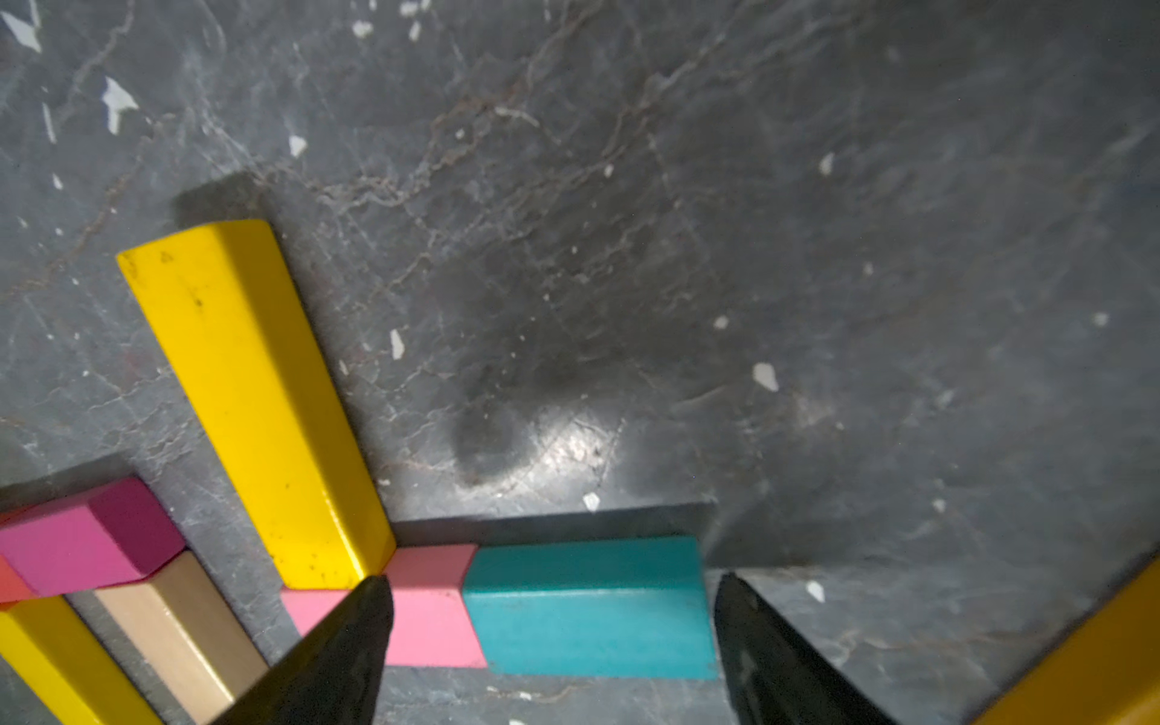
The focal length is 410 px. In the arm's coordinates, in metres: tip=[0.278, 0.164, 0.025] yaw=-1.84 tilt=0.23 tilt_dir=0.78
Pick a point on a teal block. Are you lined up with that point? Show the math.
Teal block: pixel (589, 609)
Going straight down, the gripper lands at: (567, 585)
Error right in the image ≈ 0.006 m
Error up in the image ≈ -0.006 m
Image right, in the arm's axes = (cos(yaw), sin(yaw)) = (cos(-1.84), sin(-1.84)) = (-0.266, -0.964)
Image up, in the arm's axes = (-sin(yaw), cos(yaw)) = (0.964, -0.266)
Move = error right × image right + error up × image up = 0.006 × (-0.266, -0.964) + (-0.006) × (0.964, -0.266) = (-0.007, -0.004) m
New position = tip + move = (0.278, 0.164) + (-0.007, -0.004) = (0.271, 0.160) m
Distance to move = √((-0.007)² + (-0.004)²) = 0.008 m
Lined up (within 0.02 m)? 0.008 < 0.02, so yes
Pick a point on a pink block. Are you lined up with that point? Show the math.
Pink block: pixel (432, 627)
Going straight down, the gripper lands at: (567, 585)
Error right in the image ≈ -0.037 m
Error up in the image ≈ -0.023 m
Image right, in the arm's axes = (cos(yaw), sin(yaw)) = (cos(-1.84), sin(-1.84)) = (-0.266, -0.964)
Image up, in the arm's axes = (-sin(yaw), cos(yaw)) = (0.964, -0.266)
Move = error right × image right + error up × image up = -0.037 × (-0.266, -0.964) + (-0.023) × (0.964, -0.266) = (-0.012, 0.042) m
New position = tip + move = (0.278, 0.164) + (-0.012, 0.042) = (0.266, 0.206) m
Distance to move = √((-0.012)² + 0.042²) = 0.044 m
Lined up (within 0.02 m)? 0.044 ≥ 0.02, so no
